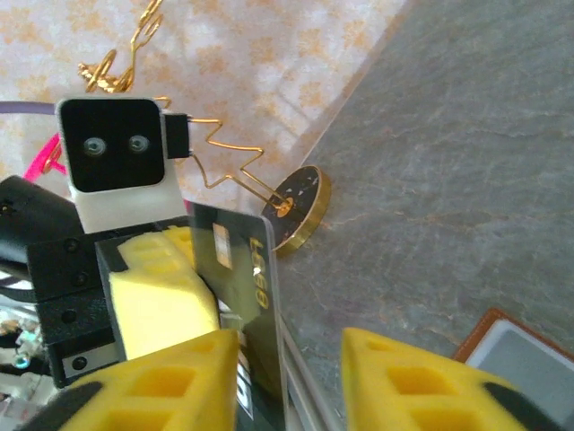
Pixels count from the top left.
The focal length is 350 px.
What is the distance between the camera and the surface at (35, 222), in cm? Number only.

20.5

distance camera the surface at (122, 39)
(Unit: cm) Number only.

56.7

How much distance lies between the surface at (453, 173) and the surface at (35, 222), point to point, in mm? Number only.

336

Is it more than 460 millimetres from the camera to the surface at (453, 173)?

No.

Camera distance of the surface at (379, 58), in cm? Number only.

60.4

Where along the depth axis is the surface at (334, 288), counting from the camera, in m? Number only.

0.384

